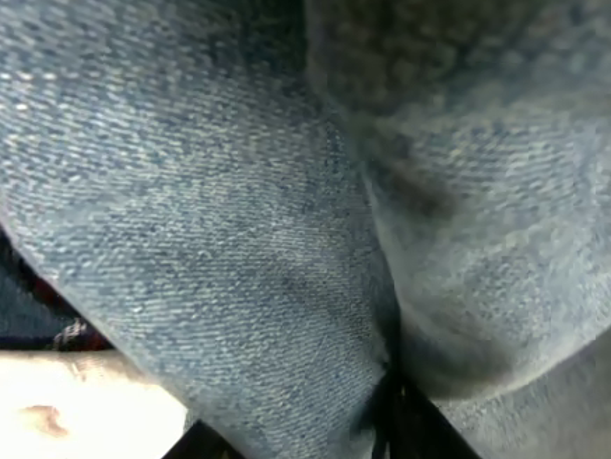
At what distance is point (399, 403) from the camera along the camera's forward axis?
0.262 feet

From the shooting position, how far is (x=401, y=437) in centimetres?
7.2

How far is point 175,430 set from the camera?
10.6cm

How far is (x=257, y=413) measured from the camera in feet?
0.230

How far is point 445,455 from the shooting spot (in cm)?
6.0

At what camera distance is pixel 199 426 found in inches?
2.75

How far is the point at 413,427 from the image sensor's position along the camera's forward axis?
7.0cm
